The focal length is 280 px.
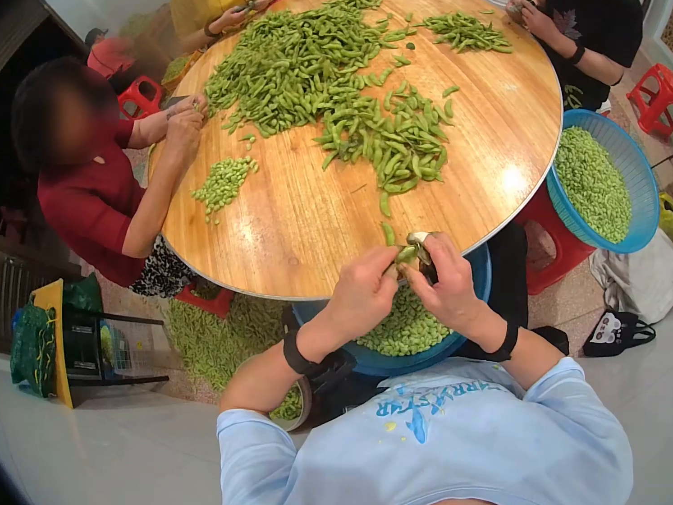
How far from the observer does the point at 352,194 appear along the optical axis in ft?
1.475

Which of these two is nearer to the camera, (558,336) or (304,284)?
(304,284)

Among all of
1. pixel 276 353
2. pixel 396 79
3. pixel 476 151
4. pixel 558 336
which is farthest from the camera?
pixel 558 336

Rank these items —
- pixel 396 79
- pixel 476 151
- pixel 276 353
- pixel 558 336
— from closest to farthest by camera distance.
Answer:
pixel 276 353 → pixel 476 151 → pixel 396 79 → pixel 558 336

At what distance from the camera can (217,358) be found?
122.7 cm

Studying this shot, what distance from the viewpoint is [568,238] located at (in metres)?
0.578

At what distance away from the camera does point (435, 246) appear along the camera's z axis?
0.295 m

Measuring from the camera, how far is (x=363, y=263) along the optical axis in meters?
0.298

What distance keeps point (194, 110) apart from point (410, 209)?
0.559 m

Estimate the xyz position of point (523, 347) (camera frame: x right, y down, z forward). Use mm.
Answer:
(240, 130, 287)

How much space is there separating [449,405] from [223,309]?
1.233 metres

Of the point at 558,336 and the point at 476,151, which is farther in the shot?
the point at 558,336

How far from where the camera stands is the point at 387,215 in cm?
41.8

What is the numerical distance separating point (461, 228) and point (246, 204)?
1.262 ft

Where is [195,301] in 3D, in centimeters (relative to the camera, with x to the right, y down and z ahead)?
(-76.3, 26.7, 133.9)

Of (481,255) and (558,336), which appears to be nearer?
(481,255)

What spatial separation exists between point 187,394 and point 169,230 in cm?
122.2

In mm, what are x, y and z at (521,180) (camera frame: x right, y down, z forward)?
(301, -115, 368)

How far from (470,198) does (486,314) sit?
185mm

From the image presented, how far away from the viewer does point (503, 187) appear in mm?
377

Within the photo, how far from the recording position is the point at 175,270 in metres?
0.786

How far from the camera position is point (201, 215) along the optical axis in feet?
1.749

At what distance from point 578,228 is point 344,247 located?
1.776 feet
